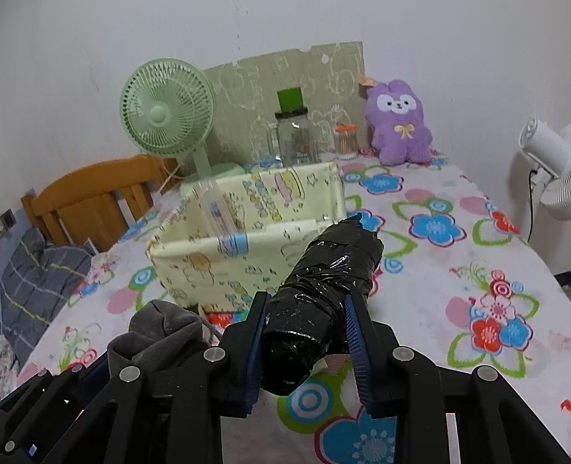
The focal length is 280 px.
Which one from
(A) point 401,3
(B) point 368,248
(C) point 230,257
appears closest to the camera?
(B) point 368,248

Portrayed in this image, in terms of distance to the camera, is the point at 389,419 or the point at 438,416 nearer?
the point at 438,416

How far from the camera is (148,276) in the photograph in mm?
389

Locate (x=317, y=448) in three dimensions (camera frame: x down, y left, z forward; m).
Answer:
(0.155, -0.019, 0.157)

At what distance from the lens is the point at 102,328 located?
305 mm

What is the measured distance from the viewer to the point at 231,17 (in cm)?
54.6

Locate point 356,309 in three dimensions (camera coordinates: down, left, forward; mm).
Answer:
(29, -26, 101)

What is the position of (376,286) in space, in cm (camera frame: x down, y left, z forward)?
(5.8, -9.5, 28.4)

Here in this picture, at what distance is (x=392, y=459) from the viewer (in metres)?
0.135

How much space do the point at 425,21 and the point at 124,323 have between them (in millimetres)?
852

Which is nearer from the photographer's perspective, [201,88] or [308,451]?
[308,451]

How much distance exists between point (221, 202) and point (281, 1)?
21.04 inches

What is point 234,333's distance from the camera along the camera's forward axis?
0.091 metres

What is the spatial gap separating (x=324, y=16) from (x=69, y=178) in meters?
0.993

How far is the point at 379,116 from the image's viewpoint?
553mm

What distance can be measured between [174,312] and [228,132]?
678 mm

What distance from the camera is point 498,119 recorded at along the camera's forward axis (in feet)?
1.883

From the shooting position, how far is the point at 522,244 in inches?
10.58

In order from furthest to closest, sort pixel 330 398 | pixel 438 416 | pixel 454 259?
1. pixel 454 259
2. pixel 330 398
3. pixel 438 416

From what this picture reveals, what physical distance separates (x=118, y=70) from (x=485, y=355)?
0.997 m

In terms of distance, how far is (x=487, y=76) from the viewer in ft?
1.709

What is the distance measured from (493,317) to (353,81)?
60.3 cm

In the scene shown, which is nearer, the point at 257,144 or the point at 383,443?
the point at 383,443
